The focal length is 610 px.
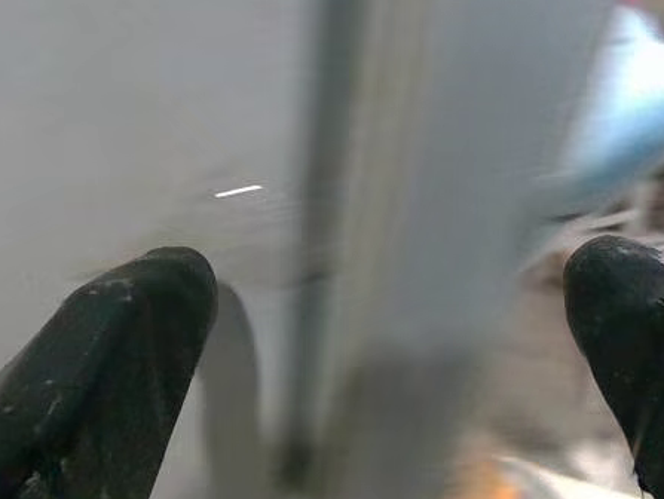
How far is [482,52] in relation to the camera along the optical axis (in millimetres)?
90

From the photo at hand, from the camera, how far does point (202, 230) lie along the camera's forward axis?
119mm

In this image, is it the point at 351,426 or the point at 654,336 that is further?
the point at 351,426

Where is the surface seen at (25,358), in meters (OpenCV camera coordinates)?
(-0.034, 0.012, 0.067)

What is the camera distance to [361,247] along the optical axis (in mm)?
113

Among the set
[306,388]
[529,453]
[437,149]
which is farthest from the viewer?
[529,453]

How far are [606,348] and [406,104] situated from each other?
0.158 ft

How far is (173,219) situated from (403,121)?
4.8 centimetres

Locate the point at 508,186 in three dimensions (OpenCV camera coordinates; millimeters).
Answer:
(30, -11, 101)

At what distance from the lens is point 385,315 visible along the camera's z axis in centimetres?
12.0

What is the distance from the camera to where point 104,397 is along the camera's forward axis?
66mm

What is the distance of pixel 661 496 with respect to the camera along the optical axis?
0.074 meters

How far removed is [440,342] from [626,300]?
5.0 cm

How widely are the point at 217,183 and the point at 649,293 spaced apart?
2.95 inches

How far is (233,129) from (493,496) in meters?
0.938

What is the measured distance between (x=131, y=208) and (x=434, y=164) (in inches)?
2.19

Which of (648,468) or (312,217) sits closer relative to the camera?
(648,468)

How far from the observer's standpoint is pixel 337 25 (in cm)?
9.6

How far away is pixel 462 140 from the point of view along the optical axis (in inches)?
3.84

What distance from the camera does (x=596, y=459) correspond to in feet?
3.393

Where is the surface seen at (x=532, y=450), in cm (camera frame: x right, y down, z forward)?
(34.6, 34.8, 102.8)

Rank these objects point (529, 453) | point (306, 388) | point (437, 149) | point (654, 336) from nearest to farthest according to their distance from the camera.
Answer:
point (654, 336) → point (437, 149) → point (306, 388) → point (529, 453)
